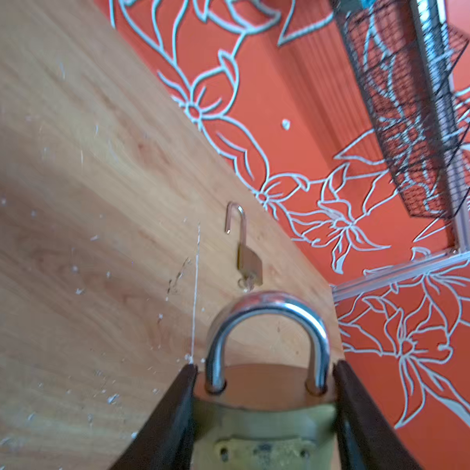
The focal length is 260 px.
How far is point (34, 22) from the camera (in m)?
0.266
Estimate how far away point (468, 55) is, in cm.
42.5
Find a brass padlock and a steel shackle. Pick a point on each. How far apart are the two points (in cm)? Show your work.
Brass padlock: at (265, 416), depth ≈ 7.0 cm
Steel shackle: at (275, 302), depth ≈ 7.6 cm
Difference across the image ≈ 2.7 cm
Depth difference = 7.6 - 7.0 = 0.6 cm
Distance = √(difference across the image² + depth difference²) = √(2.7² + 0.6²) = 2.8 cm
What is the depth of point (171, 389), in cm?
7.5
